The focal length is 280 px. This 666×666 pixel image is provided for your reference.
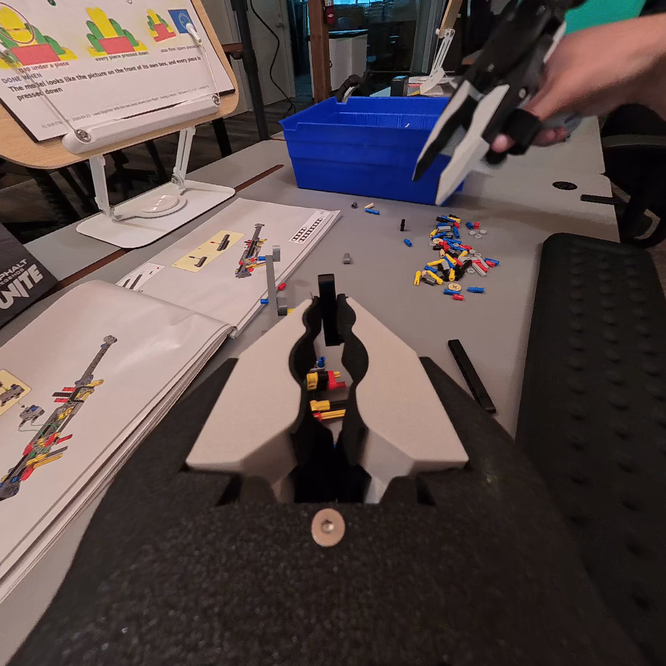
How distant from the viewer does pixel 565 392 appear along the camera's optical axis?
195 mm

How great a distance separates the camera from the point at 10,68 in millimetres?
266

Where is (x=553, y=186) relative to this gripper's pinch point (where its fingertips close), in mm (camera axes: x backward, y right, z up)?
(-312, 366, 230)

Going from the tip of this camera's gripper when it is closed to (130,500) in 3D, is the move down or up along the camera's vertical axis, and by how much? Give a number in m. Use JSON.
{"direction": "down", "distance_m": 0.048}

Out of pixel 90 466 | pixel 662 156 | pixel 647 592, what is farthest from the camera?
pixel 662 156

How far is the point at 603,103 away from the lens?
0.846 feet

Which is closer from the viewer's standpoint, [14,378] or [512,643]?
[512,643]

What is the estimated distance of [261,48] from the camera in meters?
4.26

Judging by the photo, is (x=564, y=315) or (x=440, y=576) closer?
(x=440, y=576)

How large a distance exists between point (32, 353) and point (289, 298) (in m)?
0.24

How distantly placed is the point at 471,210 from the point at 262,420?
465 mm

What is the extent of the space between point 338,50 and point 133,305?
5582 millimetres

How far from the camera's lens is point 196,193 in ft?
1.70

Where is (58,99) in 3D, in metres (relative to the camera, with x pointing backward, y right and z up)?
(-0.290, -0.285, 0.242)

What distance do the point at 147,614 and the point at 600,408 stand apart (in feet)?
0.82

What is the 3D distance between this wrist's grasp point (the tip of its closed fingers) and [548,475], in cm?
15.8

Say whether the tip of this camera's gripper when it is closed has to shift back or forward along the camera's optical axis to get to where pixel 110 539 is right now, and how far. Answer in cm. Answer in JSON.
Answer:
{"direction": "back", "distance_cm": 10.1}

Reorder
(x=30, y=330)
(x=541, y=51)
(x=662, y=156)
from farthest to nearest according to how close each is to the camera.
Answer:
(x=662, y=156), (x=30, y=330), (x=541, y=51)

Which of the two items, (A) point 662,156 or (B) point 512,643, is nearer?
(B) point 512,643

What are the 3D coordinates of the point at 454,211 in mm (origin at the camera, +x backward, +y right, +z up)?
(-423, 184, 183)

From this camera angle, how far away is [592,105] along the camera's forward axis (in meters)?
0.26

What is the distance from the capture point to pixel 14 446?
0.21 metres

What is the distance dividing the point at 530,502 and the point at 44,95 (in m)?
0.48

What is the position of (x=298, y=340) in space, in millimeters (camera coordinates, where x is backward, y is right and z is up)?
(-104, -13, -3)

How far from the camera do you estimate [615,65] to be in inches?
9.13

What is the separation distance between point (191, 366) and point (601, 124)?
2.88 metres

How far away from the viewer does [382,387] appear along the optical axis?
85 mm
